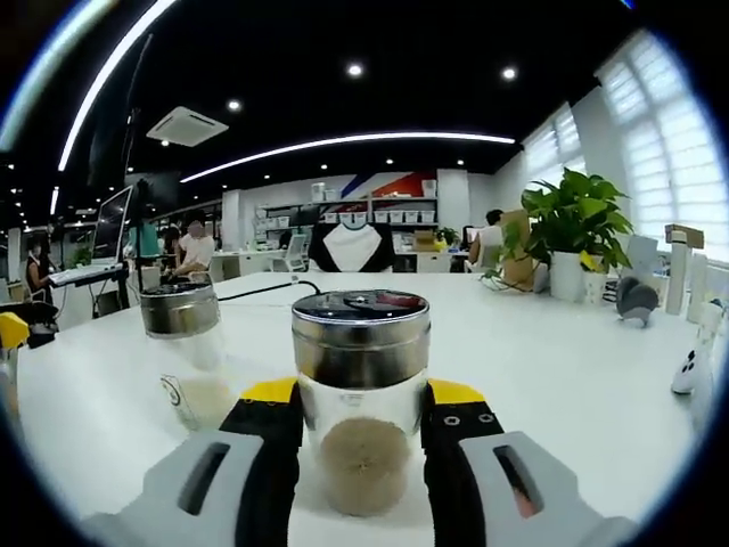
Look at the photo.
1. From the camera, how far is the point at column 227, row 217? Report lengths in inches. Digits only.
210.4
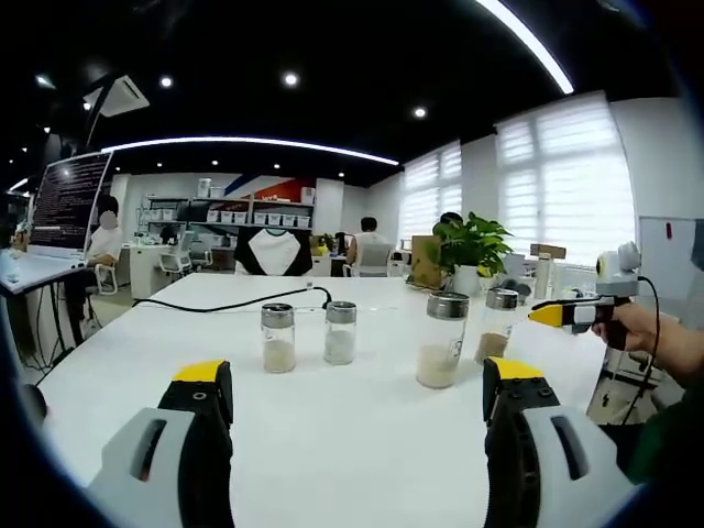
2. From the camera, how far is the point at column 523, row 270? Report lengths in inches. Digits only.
48.4
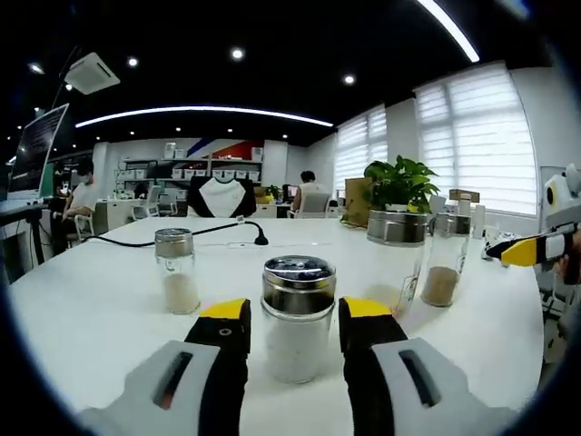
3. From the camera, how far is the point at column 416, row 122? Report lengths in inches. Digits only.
83.4
